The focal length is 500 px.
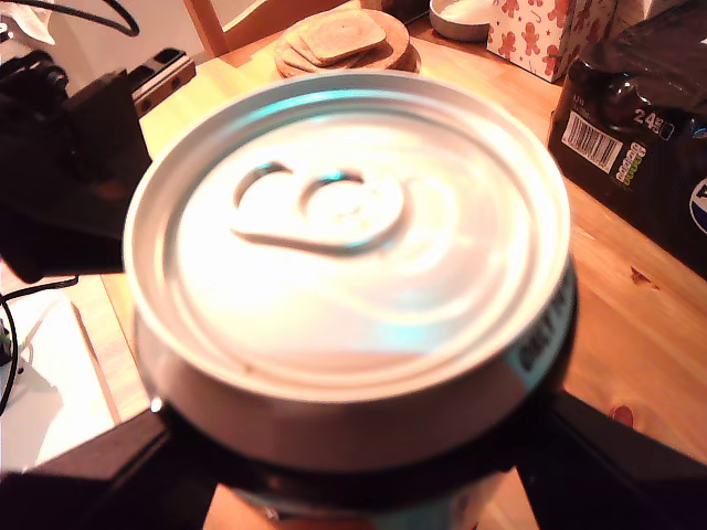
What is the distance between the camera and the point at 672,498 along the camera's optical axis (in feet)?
0.23

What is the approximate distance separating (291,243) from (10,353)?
1.528 feet

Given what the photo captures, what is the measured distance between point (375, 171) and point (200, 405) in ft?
0.16

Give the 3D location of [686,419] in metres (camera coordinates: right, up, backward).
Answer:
(0.238, -0.111, -0.368)

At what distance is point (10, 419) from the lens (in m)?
0.40

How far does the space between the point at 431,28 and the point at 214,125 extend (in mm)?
725

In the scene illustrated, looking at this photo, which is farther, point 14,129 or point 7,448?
point 7,448

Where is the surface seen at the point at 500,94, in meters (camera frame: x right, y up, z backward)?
(0.173, 0.215, -0.621)

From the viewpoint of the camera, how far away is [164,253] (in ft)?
0.27

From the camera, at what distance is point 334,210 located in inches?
3.21

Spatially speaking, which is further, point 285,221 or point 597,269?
point 597,269

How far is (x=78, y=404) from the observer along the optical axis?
0.41 metres

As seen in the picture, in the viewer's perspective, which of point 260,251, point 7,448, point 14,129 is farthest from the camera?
point 7,448

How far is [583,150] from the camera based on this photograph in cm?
48.5

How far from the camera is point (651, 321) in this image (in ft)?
1.37

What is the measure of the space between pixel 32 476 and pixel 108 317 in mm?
452

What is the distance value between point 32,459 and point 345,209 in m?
0.42

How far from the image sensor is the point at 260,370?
71mm

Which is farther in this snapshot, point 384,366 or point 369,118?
point 369,118

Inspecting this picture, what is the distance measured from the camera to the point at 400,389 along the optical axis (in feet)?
0.22

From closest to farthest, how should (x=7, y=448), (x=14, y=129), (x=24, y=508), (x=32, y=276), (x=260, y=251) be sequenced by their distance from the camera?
1. (x=24, y=508)
2. (x=260, y=251)
3. (x=14, y=129)
4. (x=32, y=276)
5. (x=7, y=448)

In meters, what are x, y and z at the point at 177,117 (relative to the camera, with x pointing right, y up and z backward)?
(-0.242, 0.198, -0.660)

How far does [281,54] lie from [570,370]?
0.53 metres
